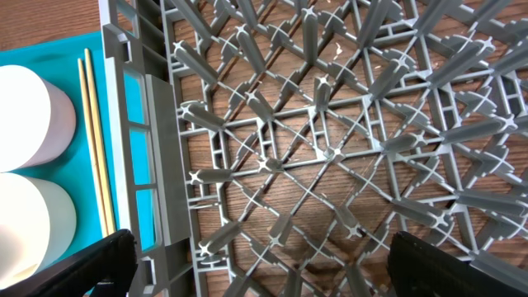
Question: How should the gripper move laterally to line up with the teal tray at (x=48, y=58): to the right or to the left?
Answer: Left

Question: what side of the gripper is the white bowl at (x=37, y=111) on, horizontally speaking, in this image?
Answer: Left

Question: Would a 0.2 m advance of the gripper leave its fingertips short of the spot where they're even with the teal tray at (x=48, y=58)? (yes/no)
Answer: Yes

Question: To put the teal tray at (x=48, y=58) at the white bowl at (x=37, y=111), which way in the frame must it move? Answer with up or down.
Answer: Down

